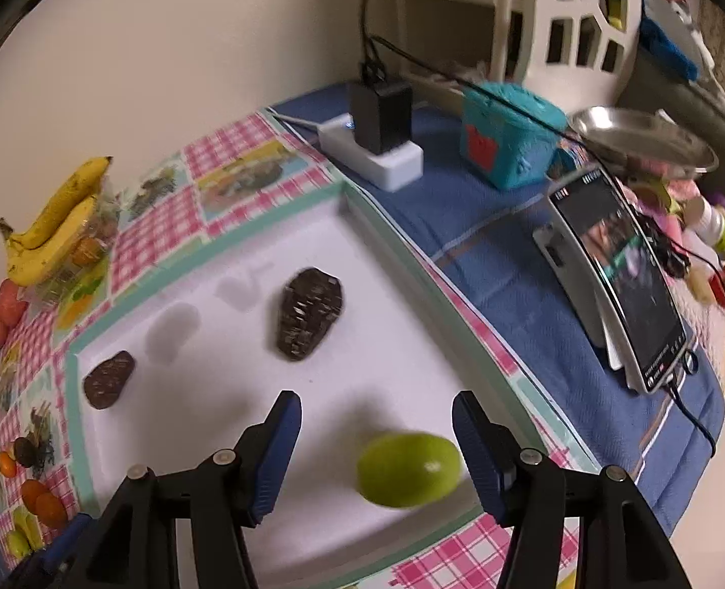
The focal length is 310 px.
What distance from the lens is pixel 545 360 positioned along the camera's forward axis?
173 mm

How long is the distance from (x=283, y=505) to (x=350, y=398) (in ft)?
0.25

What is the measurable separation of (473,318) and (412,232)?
84 millimetres

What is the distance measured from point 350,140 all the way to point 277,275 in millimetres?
154

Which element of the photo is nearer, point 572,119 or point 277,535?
point 277,535

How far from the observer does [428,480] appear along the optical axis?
11.5cm

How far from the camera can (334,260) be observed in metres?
0.23

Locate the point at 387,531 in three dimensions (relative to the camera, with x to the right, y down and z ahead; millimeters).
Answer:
(12, 127, 131)

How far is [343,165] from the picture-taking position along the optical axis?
0.976ft

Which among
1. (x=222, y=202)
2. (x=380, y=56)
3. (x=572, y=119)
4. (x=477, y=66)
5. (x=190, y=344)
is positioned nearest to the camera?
(x=190, y=344)

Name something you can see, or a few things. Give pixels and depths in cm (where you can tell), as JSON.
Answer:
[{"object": "steel plate", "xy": [644, 138]}, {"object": "green fruit", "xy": [409, 471], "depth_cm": 11.6}, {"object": "white foam tray", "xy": [376, 284], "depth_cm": 21.2}, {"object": "propped phone", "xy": [623, 279], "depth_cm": 15.2}, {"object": "charger block", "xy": [381, 117], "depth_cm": 22.1}, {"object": "teal box", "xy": [507, 132], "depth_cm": 21.3}]

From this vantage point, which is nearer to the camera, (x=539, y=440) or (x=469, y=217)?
(x=539, y=440)

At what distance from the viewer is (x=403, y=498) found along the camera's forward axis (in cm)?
11.5

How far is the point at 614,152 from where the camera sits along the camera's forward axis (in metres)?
0.25

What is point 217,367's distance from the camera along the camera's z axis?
191 millimetres

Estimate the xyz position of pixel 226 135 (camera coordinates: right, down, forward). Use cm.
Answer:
(-19.5, -23.2, 37.3)

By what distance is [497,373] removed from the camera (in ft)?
0.48

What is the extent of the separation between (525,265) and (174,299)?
0.28m
